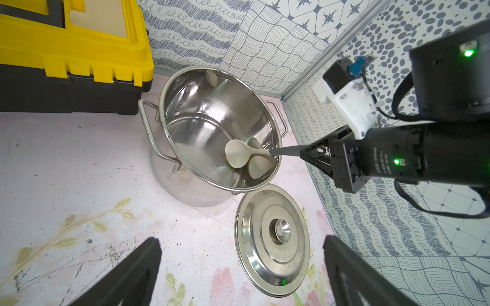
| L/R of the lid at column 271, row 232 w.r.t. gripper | right |
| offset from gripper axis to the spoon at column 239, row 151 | left 0.01 m / down 0.14 m |
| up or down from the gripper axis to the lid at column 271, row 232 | down |
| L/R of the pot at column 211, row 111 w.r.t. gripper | left |
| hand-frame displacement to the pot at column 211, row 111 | left 0.08 m / down 0.04 m / forward 0.42 m |
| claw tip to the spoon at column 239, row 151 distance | 0.41 m |
